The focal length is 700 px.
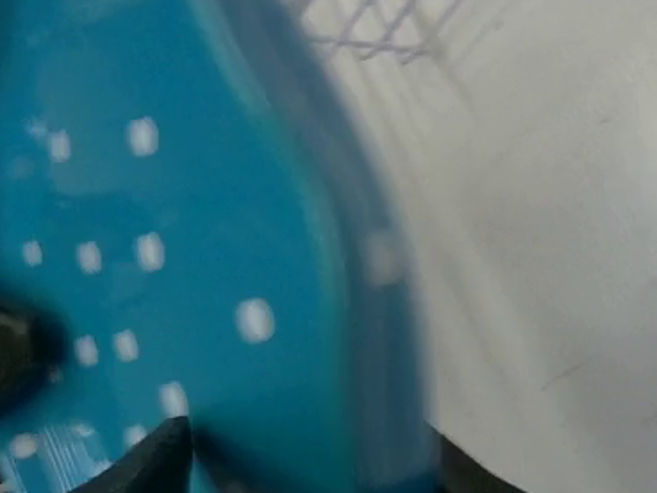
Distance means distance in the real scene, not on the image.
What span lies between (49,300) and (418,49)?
0.28 m

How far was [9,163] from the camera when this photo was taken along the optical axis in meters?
0.19

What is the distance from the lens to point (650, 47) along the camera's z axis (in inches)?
11.93

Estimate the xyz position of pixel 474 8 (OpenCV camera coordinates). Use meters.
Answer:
(0.076, -0.124, 0.384)

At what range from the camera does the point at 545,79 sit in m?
0.34

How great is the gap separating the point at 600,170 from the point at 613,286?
51 millimetres

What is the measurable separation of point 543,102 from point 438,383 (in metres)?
0.15

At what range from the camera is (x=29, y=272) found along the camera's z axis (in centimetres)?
19.5

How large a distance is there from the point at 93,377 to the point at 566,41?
26.1 centimetres

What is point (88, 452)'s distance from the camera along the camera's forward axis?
194mm

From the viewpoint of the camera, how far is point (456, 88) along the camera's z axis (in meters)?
0.39

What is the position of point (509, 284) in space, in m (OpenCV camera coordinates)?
(0.088, 0.019, 0.344)

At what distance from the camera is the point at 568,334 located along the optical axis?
12.38 inches

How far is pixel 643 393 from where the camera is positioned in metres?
0.28

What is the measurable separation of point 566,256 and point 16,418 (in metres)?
0.24

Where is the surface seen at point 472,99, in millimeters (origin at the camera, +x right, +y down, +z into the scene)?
(74, -76, 379)

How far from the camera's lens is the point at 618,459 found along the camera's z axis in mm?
288
